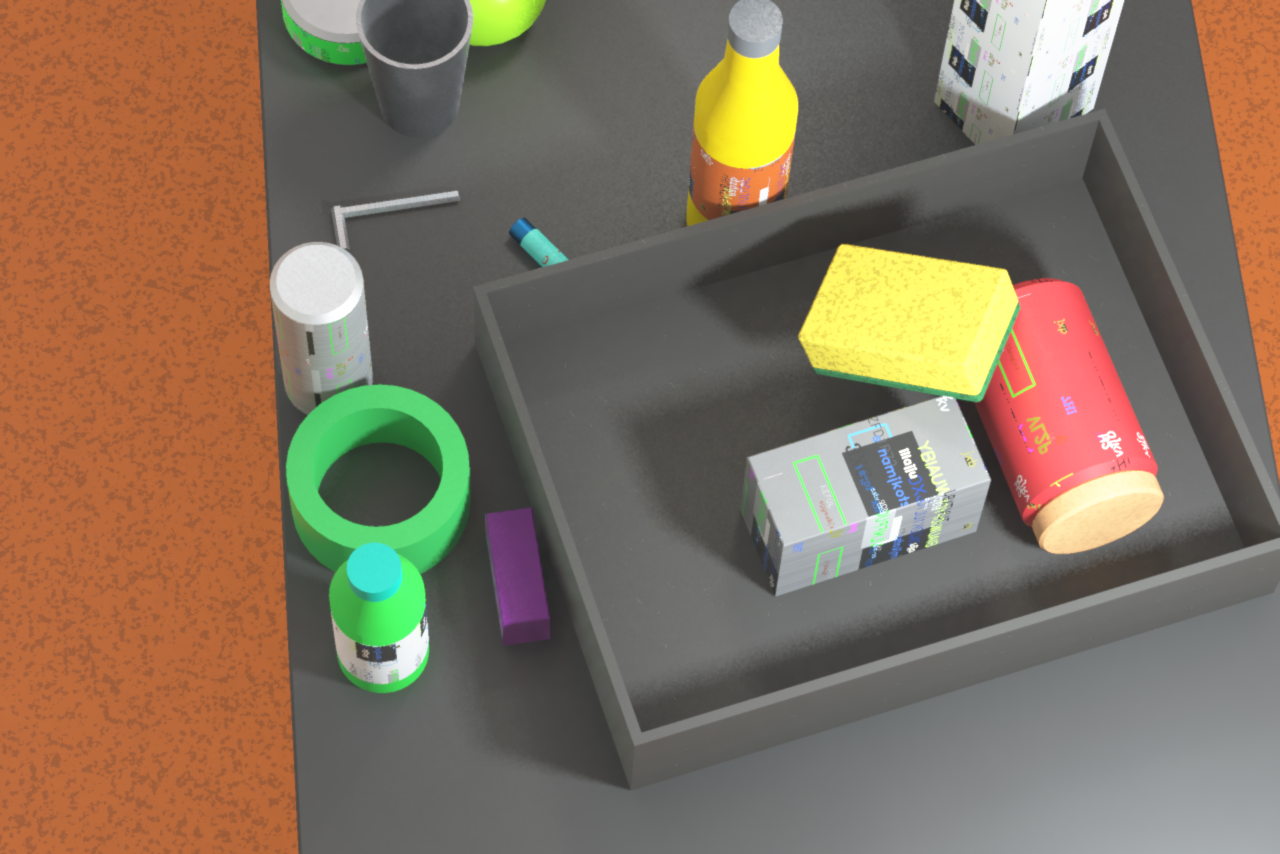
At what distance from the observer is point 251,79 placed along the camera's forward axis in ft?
10.493

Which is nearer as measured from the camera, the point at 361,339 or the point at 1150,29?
the point at 361,339

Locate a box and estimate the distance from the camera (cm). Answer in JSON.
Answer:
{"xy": [863, 494], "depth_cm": 199.5}

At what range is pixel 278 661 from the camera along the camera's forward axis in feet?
9.703

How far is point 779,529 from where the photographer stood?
198.4 cm

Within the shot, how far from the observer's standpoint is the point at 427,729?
201.1cm

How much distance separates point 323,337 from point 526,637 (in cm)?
21.1

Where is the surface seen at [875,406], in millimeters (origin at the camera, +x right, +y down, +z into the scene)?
(142, -12, 2103)

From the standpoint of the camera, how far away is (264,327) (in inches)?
121.70

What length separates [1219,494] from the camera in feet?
6.839

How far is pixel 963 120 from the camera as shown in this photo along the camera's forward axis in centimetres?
217.8

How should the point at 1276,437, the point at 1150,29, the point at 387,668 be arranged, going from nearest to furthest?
the point at 387,668
the point at 1150,29
the point at 1276,437

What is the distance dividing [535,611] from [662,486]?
0.403 ft

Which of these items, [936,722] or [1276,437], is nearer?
[936,722]

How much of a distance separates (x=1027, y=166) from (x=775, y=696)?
1.301 ft

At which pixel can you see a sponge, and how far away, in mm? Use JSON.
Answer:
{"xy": [910, 322], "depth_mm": 2010}

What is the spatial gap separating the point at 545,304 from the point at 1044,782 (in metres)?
0.409

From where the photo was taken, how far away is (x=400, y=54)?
217.4 centimetres

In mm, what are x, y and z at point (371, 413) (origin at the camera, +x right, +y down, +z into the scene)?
(-158, -8, 2050)
